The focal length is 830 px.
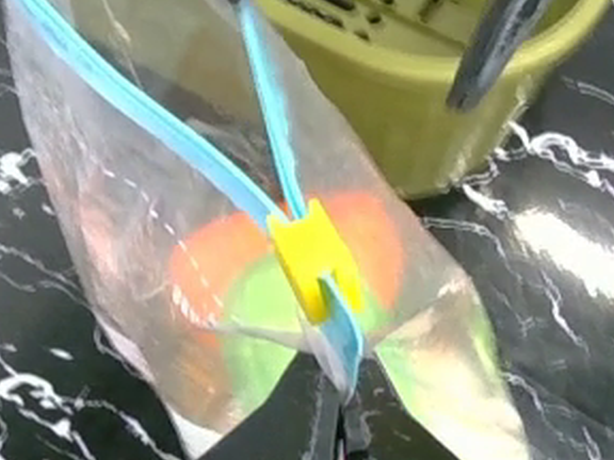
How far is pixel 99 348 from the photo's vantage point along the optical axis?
17.68 inches

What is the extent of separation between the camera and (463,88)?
134 millimetres

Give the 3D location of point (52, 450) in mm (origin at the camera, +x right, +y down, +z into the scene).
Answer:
(-130, 113, 429)

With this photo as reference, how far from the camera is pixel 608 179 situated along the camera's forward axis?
1.589 feet

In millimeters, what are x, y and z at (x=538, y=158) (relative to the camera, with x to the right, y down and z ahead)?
(138, -43, 490)

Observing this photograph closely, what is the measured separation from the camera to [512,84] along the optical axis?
341 millimetres

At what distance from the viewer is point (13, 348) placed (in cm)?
45.0

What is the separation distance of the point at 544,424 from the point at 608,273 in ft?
0.315

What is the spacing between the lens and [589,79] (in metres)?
0.510

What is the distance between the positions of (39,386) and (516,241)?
10.73 inches

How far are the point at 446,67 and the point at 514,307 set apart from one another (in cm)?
18.5

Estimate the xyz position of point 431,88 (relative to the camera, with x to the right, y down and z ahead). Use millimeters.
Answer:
(48, -55, 320)

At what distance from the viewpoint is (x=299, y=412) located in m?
0.107

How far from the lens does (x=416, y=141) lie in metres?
0.390

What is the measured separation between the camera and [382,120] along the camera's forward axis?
0.370 meters
